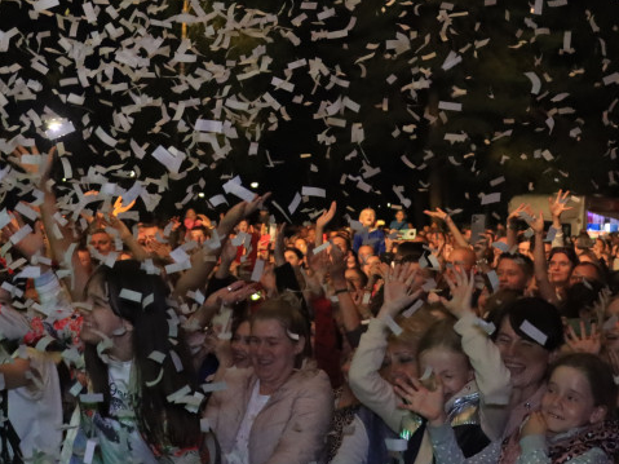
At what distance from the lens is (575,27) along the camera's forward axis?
91.3 ft

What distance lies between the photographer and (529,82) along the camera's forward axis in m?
26.9

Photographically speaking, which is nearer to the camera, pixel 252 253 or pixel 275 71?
pixel 252 253

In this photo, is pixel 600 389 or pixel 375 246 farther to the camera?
pixel 375 246

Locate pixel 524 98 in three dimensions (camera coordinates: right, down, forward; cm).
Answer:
(406, -254, 2702)

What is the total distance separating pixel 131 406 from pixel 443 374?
115cm

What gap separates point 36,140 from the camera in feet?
51.8

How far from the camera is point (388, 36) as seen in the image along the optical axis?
2621cm

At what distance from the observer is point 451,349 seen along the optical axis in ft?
17.0

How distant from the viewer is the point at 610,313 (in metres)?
6.90

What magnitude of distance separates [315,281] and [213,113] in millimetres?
9860

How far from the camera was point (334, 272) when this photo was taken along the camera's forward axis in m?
8.40

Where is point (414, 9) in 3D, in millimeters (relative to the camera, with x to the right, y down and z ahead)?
(1921, -4095, 25887)

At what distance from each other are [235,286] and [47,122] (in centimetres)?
755

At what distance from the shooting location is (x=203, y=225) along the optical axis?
10.2 meters

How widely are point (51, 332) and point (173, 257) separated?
6.93 feet

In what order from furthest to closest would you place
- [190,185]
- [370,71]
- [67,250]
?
[370,71]
[190,185]
[67,250]

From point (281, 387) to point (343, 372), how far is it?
1.99 meters

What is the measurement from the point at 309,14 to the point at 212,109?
791cm

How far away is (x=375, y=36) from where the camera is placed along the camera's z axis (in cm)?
2634

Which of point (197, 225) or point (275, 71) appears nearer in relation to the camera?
point (197, 225)

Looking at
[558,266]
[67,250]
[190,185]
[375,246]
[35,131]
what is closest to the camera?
[67,250]

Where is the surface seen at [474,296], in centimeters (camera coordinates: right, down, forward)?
(72, 28, 621)
